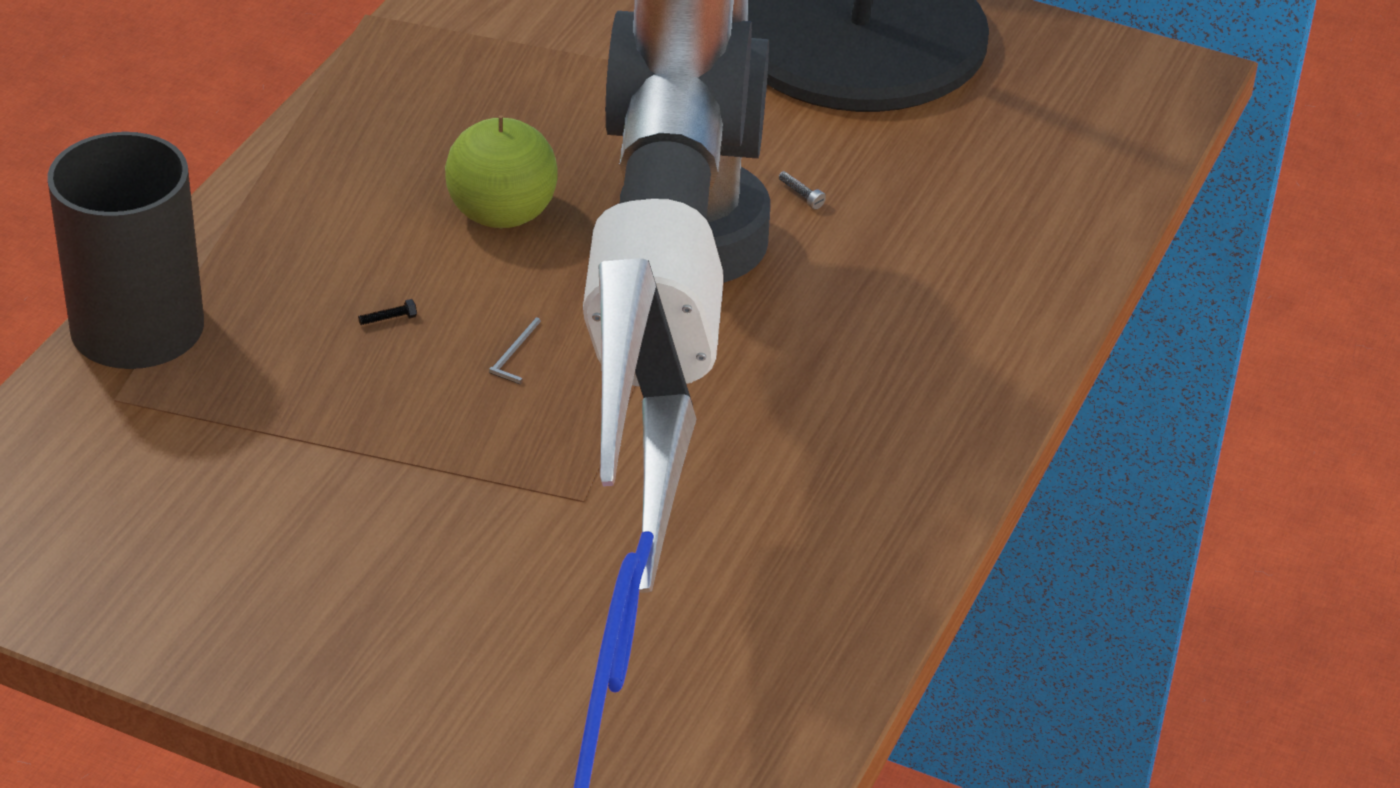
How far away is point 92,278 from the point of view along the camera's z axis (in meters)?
1.50

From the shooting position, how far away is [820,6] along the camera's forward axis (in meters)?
1.80

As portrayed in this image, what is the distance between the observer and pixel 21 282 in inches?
116.76

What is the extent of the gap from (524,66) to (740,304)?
0.26 metres

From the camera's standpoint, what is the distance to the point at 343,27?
10.944 feet

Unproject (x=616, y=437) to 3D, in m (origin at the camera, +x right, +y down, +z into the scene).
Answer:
(-0.038, 0.020, 1.275)

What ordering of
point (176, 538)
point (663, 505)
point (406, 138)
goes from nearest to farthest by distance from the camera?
point (663, 505), point (176, 538), point (406, 138)

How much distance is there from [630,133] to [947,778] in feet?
3.84

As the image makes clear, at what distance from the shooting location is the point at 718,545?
1459 mm

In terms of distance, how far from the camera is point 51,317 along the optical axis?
2925 mm

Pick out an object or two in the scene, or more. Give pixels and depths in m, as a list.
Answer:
- hex key [510, 352]: 1.560 m
- mug [127, 253]: 1.491 m

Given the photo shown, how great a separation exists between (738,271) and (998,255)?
0.511ft

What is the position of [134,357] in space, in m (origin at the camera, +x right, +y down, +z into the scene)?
(-0.307, -0.020, 1.539)

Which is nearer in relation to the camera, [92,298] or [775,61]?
[92,298]

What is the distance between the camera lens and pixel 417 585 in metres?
1.43

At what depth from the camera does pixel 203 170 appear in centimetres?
312.0

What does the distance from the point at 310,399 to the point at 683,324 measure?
0.853 feet

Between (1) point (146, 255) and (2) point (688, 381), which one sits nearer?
(2) point (688, 381)
